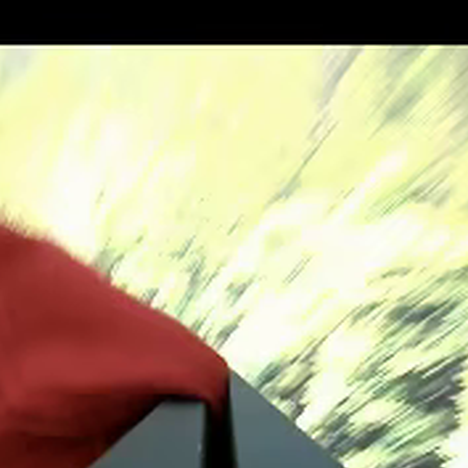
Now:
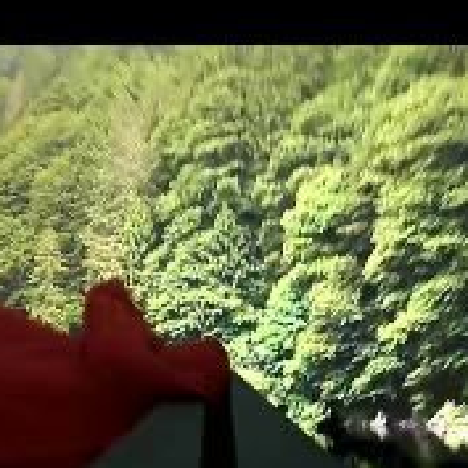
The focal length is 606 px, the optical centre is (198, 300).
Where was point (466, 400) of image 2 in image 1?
out of view
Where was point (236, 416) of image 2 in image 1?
on the gripper
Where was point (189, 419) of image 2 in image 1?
on the gripper
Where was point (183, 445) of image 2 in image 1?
on the gripper
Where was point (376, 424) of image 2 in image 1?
out of view
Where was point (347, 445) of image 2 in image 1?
out of view
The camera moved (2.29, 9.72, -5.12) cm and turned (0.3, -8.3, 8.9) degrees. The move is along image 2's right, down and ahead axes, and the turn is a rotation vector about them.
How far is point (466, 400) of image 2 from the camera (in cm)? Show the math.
Match in image 1: out of view, so can't triangulate
Estimated depth ≈ 40.0 cm
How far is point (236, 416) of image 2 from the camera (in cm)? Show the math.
Match in image 1: it moves with the camera, so can't triangulate
Estimated depth ≈ 12.9 cm
